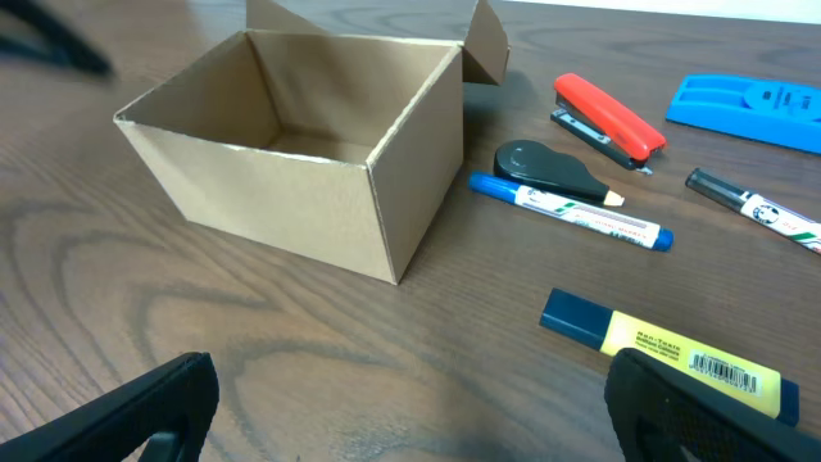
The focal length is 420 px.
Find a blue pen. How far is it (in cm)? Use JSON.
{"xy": [639, 231], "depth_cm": 26.3}
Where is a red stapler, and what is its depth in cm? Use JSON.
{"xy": [594, 116], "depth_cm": 32.5}
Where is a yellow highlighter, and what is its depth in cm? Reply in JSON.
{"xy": [597, 326], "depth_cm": 21.9}
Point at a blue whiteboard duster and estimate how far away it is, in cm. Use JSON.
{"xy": [765, 111], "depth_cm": 30.9}
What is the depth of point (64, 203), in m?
0.377
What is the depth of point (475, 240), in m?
0.290
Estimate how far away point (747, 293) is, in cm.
23.9
